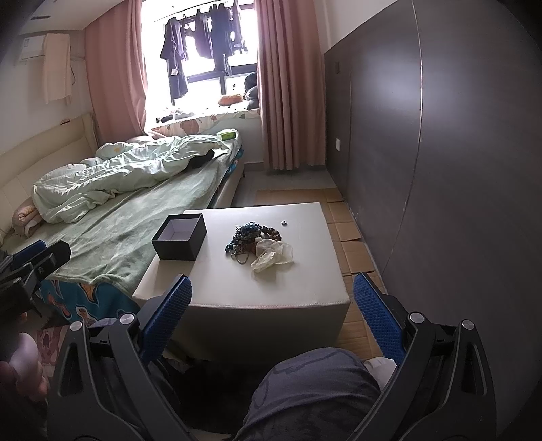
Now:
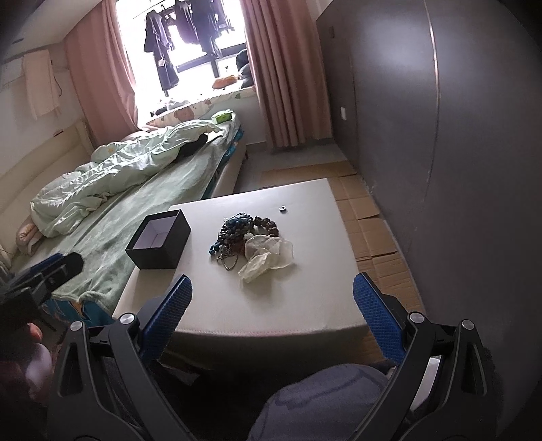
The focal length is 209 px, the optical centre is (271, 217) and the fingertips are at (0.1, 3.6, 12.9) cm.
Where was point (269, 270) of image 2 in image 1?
[274, 264]
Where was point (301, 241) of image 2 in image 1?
[299, 247]
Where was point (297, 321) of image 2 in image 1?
[296, 299]
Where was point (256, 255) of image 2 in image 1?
[265, 252]
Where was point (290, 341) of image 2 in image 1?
[290, 314]
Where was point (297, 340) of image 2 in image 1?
[295, 313]
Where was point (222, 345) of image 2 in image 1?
[235, 318]
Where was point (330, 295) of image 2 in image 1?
[320, 284]
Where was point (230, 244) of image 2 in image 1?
[242, 244]
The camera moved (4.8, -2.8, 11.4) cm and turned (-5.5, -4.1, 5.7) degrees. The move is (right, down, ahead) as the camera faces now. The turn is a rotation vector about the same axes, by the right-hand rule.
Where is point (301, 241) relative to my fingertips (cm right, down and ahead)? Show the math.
In image 1: (299, 247)
Lens distortion: small
Corrected for the turn = (299, 247) rotated by (5.5, 4.1, -5.7) degrees = (316, 223)
Parallax in y = 223 - 241 = -18 px
Pixels from centre = 223 - 217 = 6 px
Depth = (focal length * move down - pixels from centre * move ahead) / parallax = (209 * (-2.8) - 6 * 11.4) / (-18) = (-585.2 - 68.4) / (-18) = -653.6 / (-18) = 36.3 cm
Right of the camera ≈ 5.4 cm
Down from the camera ≈ 4.2 cm
From the fingertips = (right, down, depth) - fingertips = (5.4, 4.2, 36.3) - (0.1, 3.6, 12.9) = (5.3, 0.6, 23.4) cm
Is that point where the fingertips would close? no
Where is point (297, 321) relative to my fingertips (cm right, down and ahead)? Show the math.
In image 1: (296, 299)
Lens distortion: too large to triangulate
Depth by eye ≈ 24.2 cm
Right of the camera ≈ 3.4 cm
Down from the camera ≈ 13.3 cm
From the fingertips = (right, down, depth) - fingertips = (3.4, 13.3, 24.2) - (0.1, 3.6, 12.9) = (3.3, 9.7, 11.3) cm
Is that point where the fingertips would close? no
